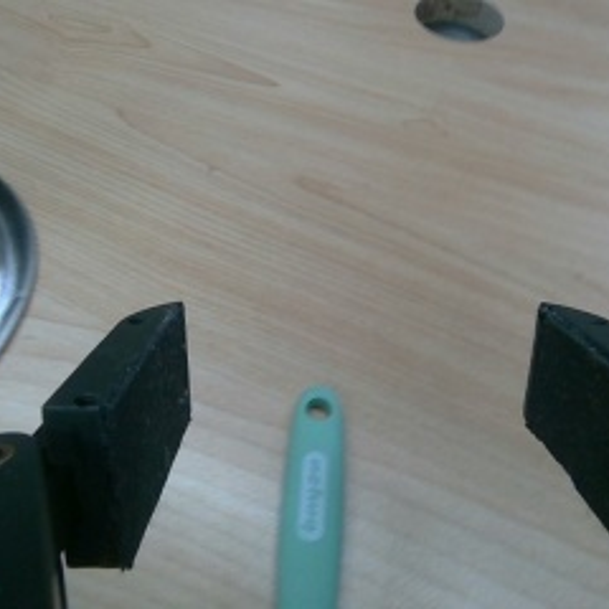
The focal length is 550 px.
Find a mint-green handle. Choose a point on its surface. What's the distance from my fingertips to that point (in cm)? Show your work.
Where the fingertips would meet: pixel (354, 346), depth ≈ 11.2 cm
Mint-green handle: pixel (313, 488), depth ≈ 15.4 cm
Forward = object depth − fingertip depth = 15.4 − 11.2 = 4.2 cm
Right of the fingertips ≈ -0.8 cm
Down from the fingertips ≈ 4.3 cm
Total distance = √(forward² + right² + down²) = √(4.2² + (-0.8)² + 4.3²) = 6.1 cm
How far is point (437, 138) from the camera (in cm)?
24.7
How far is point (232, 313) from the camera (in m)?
0.195
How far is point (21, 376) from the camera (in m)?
0.178
